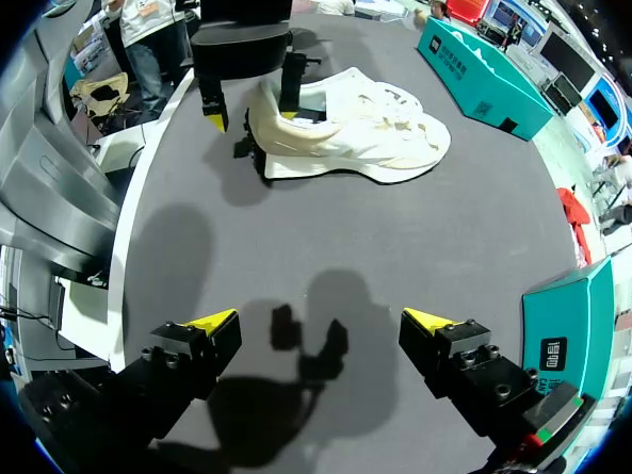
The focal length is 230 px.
The camera is separated from the spot at pixel (256, 68) by 11 centimetres.
Relative to the camera, the spot at pixel (318, 325) sits at a depth of 23 centimetres.
Measured point to point, the spot at pixel (458, 201) and the spot at pixel (248, 261) are 31 centimetres apart.
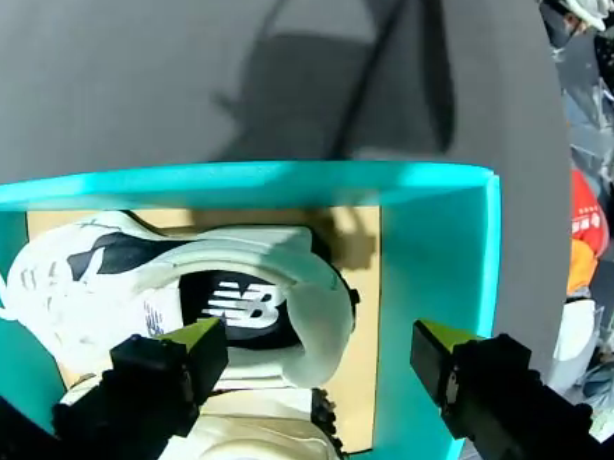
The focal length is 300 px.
The camera is separated from the spot at pixel (195, 193) by 11 centimetres.
Relative to the camera, the shoebox at pixel (444, 246) sits at a depth of 14 centimetres.
Measured point to point, the spot at pixel (119, 92) and the shoebox at pixel (444, 246) are 29 centimetres apart.
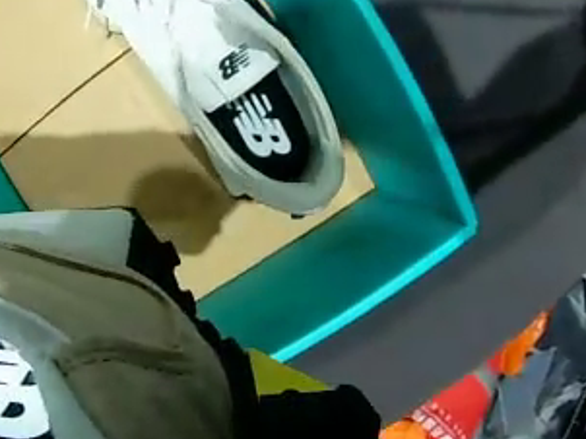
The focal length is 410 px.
The camera is separated from the spot at pixel (113, 195) by 32 centimetres.
Relative to the camera, the spot at pixel (400, 360) sits at a depth of 43 centimetres.
Measured point to point, the spot at pixel (400, 360) and the boxed shoe at pixel (198, 30) are 38 centimetres apart.
